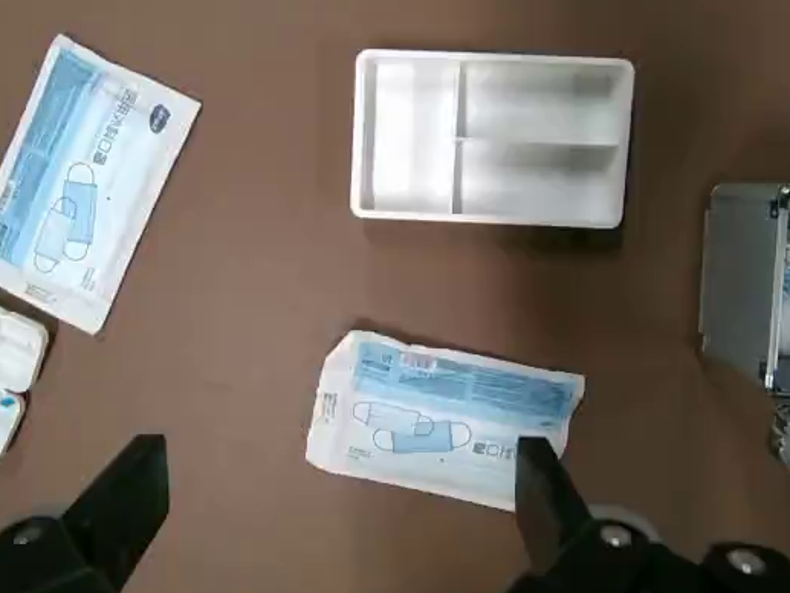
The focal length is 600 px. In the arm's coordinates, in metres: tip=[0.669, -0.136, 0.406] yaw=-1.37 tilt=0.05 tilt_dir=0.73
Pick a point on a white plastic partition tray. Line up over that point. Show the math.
White plastic partition tray: at (488, 138)
Where the gripper would land: (386, 271)
Offset right in the picture: about 0.092 m
Offset up in the picture: about 0.122 m
Picture right, in the arm's axes = (cos(yaw), sin(yaw)) = (cos(-1.37), sin(-1.37)) = (0.199, -0.980)
Picture up, in the arm's axes = (-sin(yaw), cos(yaw)) = (0.980, 0.199)
Move = offset right * picture right + offset up * picture up = 0.092 * (0.199, -0.980) + 0.122 * (0.980, 0.199) = (0.138, -0.066) m
New position = tip + move = (0.669, -0.136) + (0.138, -0.066) = (0.807, -0.202) m
Distance to move = sqrt(0.138^2 + (-0.066)^2) = 0.153 m
Lined up to begin with (within 0.02 m)? 0.153 >= 0.02, so no
